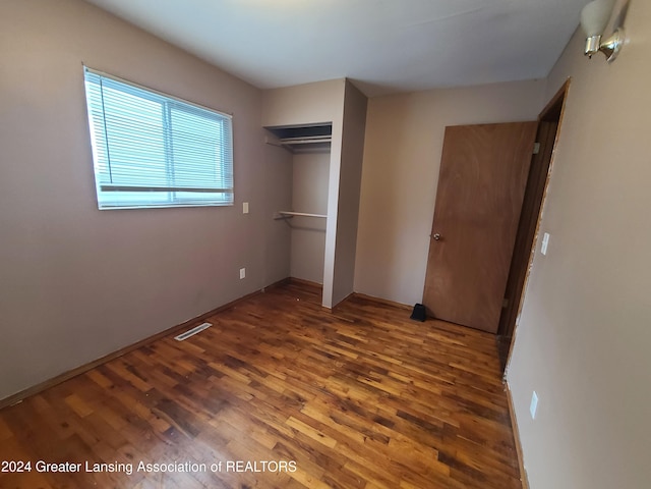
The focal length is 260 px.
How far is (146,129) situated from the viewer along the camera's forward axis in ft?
6.82

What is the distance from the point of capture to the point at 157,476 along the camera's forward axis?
127cm

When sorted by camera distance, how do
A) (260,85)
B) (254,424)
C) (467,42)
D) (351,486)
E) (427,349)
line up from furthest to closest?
(260,85) → (427,349) → (467,42) → (254,424) → (351,486)

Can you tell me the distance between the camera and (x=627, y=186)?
0.87 m

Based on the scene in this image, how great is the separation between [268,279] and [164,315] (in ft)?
4.62

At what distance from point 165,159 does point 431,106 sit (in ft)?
8.84

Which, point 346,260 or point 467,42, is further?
point 346,260

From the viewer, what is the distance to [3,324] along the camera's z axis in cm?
154

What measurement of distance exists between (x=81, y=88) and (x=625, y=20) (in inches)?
113

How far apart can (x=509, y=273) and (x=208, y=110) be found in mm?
3411

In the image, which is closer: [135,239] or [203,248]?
[135,239]

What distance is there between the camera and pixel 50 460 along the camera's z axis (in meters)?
1.31

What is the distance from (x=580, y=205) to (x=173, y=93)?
291 centimetres

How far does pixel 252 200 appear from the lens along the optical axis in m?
3.16

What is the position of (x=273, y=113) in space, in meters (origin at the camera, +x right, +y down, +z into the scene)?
(-0.61, -1.53, 3.04)

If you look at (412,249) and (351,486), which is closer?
(351,486)

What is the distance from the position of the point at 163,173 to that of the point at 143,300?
110 centimetres

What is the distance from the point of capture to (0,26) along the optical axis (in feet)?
4.57

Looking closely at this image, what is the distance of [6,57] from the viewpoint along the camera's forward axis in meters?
1.43

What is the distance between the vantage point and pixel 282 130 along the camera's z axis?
3412 millimetres

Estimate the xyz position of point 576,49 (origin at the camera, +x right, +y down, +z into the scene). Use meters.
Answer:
(1.56, -1.21, 1.63)

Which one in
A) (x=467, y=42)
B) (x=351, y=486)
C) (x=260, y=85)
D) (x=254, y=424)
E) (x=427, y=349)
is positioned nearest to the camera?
(x=351, y=486)

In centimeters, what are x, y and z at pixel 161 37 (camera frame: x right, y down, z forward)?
(-129, -163, 205)
